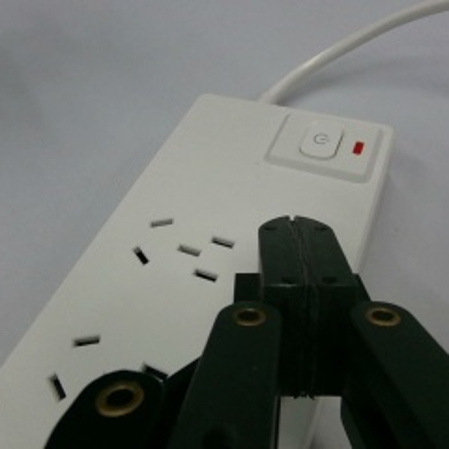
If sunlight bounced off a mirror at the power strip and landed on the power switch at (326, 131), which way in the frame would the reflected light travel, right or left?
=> right
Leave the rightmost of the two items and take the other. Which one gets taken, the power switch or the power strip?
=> the power strip
